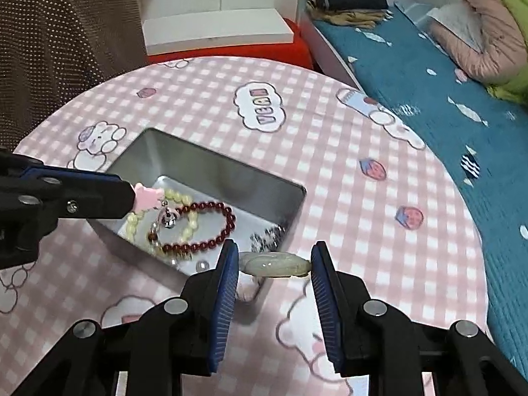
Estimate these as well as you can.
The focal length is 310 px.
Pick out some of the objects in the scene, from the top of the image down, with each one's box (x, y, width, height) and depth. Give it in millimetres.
1. red stool: [149, 18, 165, 52]; 1203 mm
2. metal tray: [88, 128, 218, 194]; 251 mm
3. pink hair clip: [133, 183, 31, 31]; 152 mm
4. dark red bead bracelet: [147, 202, 89, 53]; 237 mm

